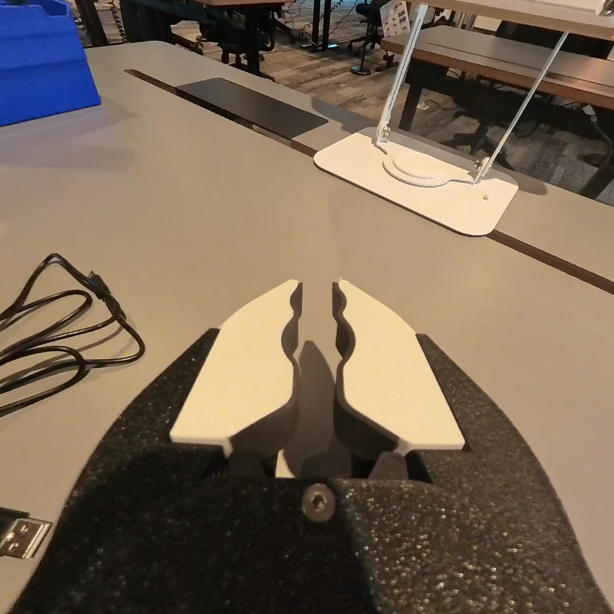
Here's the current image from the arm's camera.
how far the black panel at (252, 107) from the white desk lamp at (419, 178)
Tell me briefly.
Roughly 11.6 inches.
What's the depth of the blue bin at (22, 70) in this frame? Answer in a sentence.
The blue bin at (22, 70) sits about 13.4 inches away.
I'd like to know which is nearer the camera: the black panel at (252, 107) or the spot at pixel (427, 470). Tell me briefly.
the spot at pixel (427, 470)
